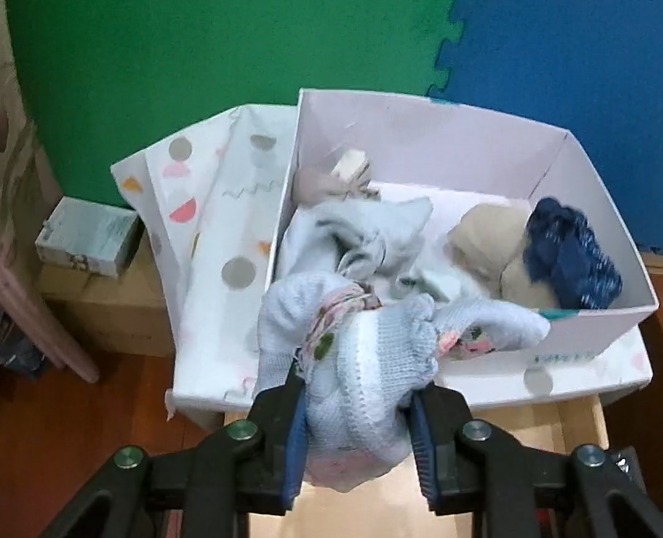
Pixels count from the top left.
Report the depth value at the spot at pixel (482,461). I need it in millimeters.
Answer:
67
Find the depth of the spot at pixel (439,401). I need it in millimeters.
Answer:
91
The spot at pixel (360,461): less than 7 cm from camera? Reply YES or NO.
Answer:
NO.
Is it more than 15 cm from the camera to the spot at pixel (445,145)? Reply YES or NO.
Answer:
YES.
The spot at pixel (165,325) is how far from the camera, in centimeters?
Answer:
60.5
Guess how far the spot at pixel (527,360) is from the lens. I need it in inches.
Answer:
10.8
